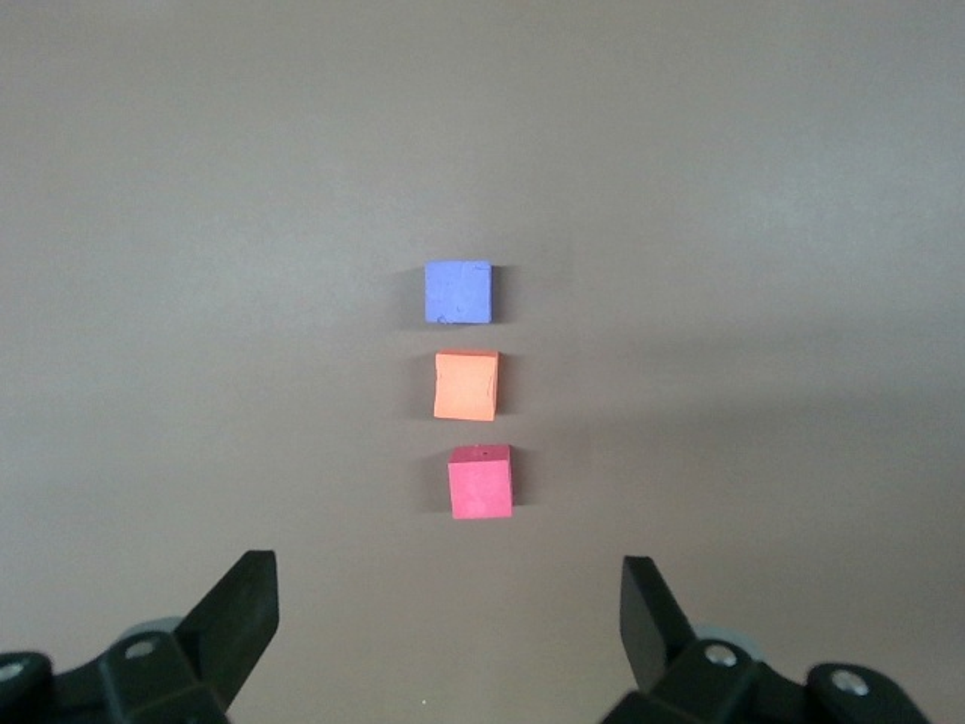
- Fingertips: closer than 300 mm to the pinkish-red cube at pixel (x=480, y=478)? Write 1 for yes and 0 for no.
= 0
- The orange block at pixel (x=468, y=376): how far in front of the fingers, along the direction the hand points? I need it in mm. Number only.
= 404
- Vertically, in the tool's frame, how far is it from the tool tip's line to the purple-blue cube at pixel (x=457, y=285)? I need it in mm. Number only. Use signs: + is up.
= 106
- Vertically, in the gripper's view, how far is the orange block at pixel (x=468, y=376) from the jaws' center line? I need it in mm. Number only. Count up as positive.
= 19
- How much approach distance remains between the fingertips and the purple-blue cube at pixel (x=457, y=285)? I need it in mm. Number only.
= 405
